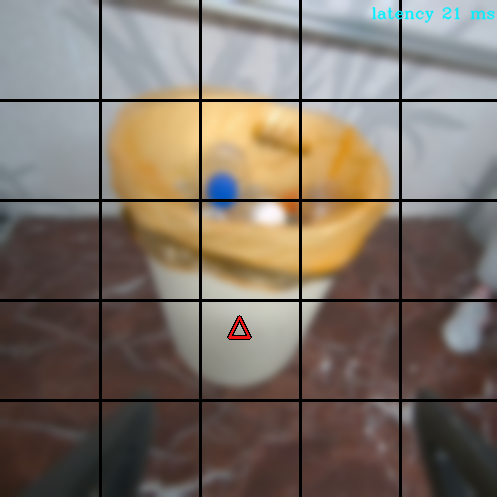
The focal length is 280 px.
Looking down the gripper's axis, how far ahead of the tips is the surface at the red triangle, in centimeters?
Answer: ~15.9 cm
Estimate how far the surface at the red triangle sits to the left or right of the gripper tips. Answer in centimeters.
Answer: left by 4.5 cm
